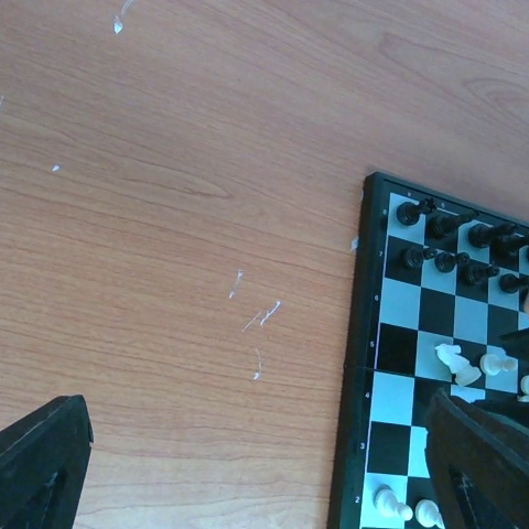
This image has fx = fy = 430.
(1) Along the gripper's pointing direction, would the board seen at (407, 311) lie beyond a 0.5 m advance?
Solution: no
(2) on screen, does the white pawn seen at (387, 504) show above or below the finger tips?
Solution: In the picture, the white pawn seen at (387, 504) is below the finger tips.
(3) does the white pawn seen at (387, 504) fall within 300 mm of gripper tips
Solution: yes
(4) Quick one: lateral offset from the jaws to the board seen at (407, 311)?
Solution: Roughly 10.5 cm to the right.
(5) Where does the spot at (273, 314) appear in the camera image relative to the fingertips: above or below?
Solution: In the camera image, the spot at (273, 314) is above the fingertips.
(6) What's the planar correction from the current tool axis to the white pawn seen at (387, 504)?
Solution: It's 8.0 cm to the right and 17.3 cm down in the gripper's frame.
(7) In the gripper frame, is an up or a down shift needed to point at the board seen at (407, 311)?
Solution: For pointing at the board seen at (407, 311), the required vertical shift in the end effector's frame is down.
